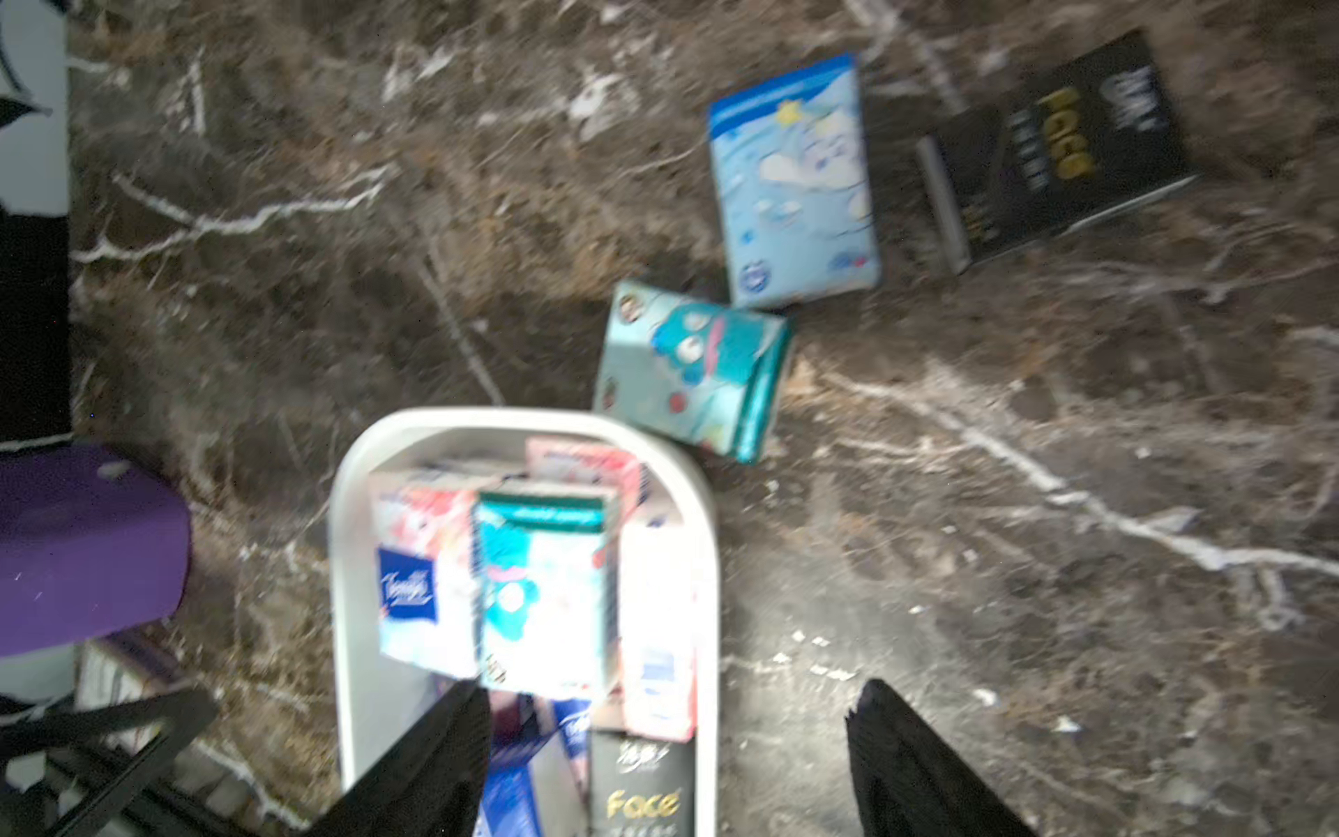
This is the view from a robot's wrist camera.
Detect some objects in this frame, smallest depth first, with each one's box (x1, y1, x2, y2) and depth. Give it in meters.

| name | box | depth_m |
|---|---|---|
| pink tissue pack | [619, 490, 699, 742] | 0.169 |
| blue tissue pack | [709, 55, 880, 308] | 0.170 |
| blue tissue pack | [474, 482, 619, 700] | 0.172 |
| teal tissue pack | [593, 281, 791, 463] | 0.183 |
| blue tissue pack | [474, 735, 589, 837] | 0.186 |
| pink tissue pack | [526, 436, 647, 518] | 0.190 |
| blue tissue pack | [552, 700, 592, 795] | 0.204 |
| white plastic bin | [328, 407, 720, 837] | 0.209 |

